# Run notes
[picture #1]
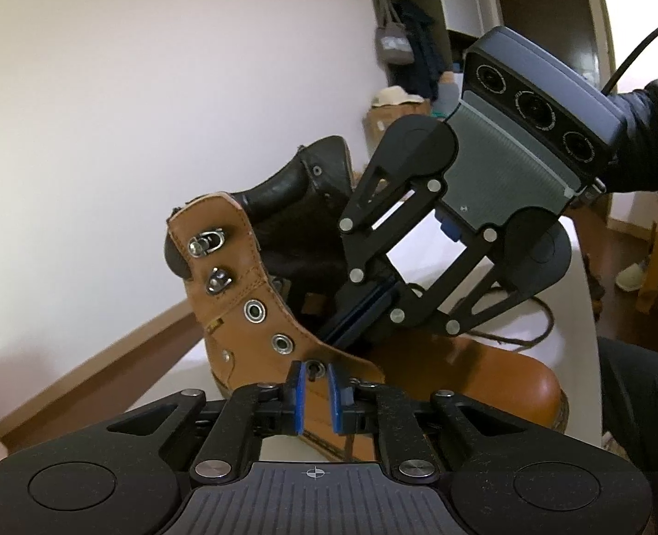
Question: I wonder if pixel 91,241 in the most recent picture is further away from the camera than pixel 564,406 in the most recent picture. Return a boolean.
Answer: True

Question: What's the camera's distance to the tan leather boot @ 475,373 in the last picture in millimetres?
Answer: The estimated depth of the tan leather boot @ 475,373 in the last picture from the camera is 194 mm.

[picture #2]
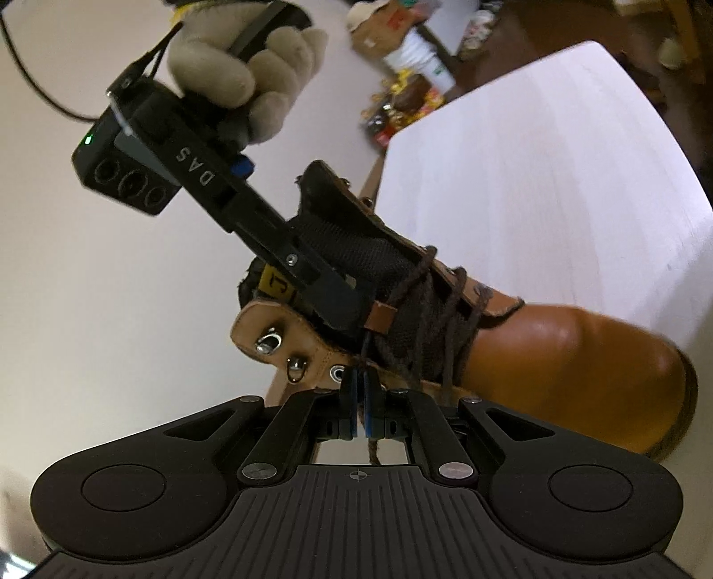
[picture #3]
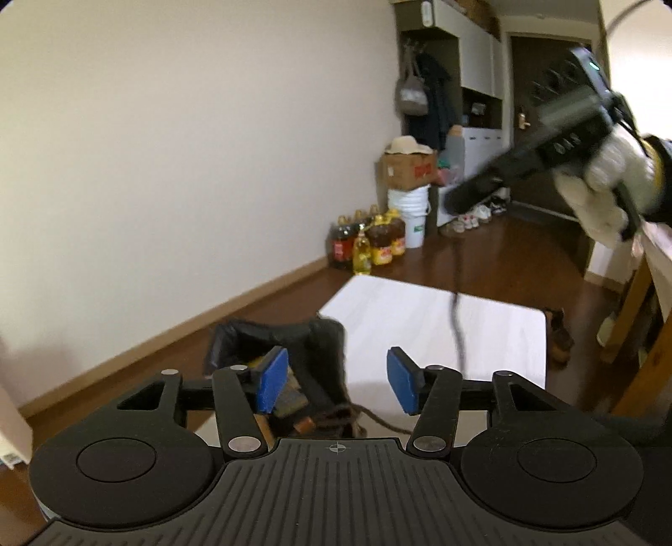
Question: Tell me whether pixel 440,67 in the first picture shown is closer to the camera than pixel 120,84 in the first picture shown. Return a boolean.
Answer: False

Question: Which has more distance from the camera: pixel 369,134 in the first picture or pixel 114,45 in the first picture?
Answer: Between pixel 114,45 in the first picture and pixel 369,134 in the first picture, the object deeper in the scene is pixel 369,134 in the first picture.

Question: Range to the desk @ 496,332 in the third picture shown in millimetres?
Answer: The estimated depth of the desk @ 496,332 in the third picture shown from the camera is 508 mm.

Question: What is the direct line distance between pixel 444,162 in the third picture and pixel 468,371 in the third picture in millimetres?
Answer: The 3D distance between pixel 444,162 in the third picture and pixel 468,371 in the third picture comes to 2426 mm.

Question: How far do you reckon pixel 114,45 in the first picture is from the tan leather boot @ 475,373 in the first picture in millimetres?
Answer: Measured in 3D, the distance from pixel 114,45 in the first picture to the tan leather boot @ 475,373 in the first picture is 1571 mm.

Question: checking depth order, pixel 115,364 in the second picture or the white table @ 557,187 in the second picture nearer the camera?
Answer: Comparing how far pixel 115,364 in the second picture and the white table @ 557,187 in the second picture are from the camera, the nearer is the white table @ 557,187 in the second picture.

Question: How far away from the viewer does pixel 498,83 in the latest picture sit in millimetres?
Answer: The depth of pixel 498,83 in the latest picture is 2601 mm.

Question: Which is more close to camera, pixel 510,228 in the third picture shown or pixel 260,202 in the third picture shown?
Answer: Of pixel 260,202 in the third picture shown and pixel 510,228 in the third picture shown, the one nearer the lens is pixel 260,202 in the third picture shown.

